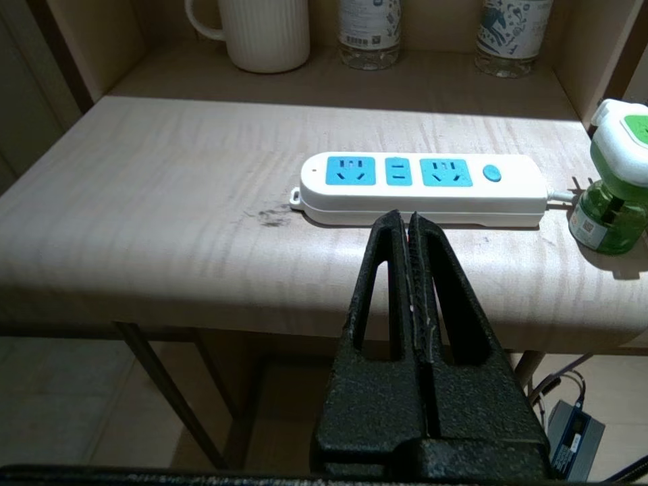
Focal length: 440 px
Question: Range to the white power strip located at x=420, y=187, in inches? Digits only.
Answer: 11

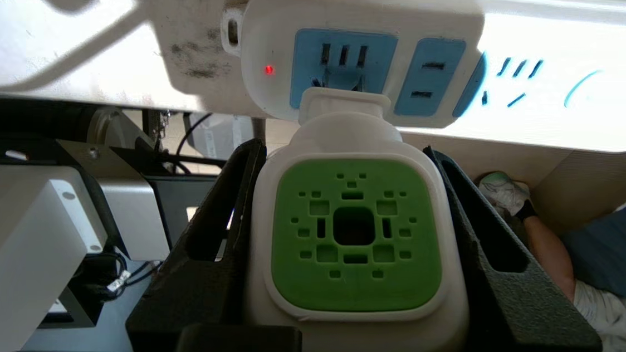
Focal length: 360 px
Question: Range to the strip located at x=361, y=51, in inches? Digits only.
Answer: 5

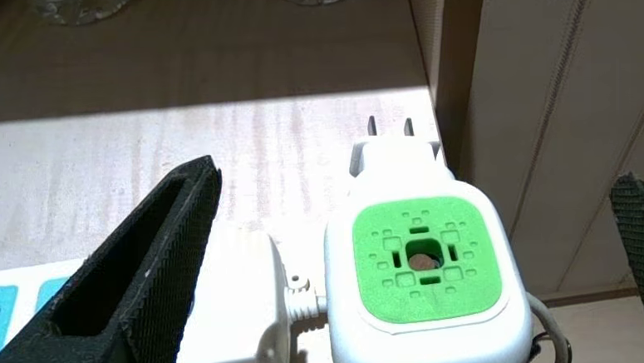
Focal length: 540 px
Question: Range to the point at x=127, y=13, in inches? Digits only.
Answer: 15

